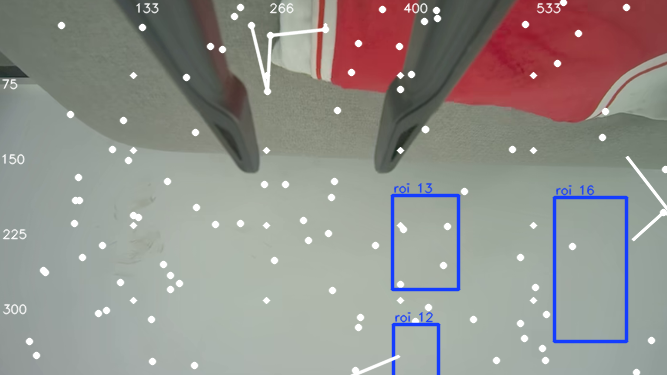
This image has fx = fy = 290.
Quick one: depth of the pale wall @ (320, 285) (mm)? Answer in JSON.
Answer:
{"answer_mm": 535}
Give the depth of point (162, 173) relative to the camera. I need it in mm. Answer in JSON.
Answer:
{"answer_mm": 602}
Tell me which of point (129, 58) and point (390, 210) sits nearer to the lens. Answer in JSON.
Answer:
{"answer": "point (129, 58)"}
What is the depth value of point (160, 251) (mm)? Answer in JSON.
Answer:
{"answer_mm": 537}
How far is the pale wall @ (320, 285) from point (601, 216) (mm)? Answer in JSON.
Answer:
{"answer_mm": 628}
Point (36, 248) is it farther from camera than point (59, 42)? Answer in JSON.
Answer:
{"answer": true}
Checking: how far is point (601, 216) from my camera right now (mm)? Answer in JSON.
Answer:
{"answer_mm": 634}
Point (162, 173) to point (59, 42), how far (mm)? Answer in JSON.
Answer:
{"answer_mm": 388}
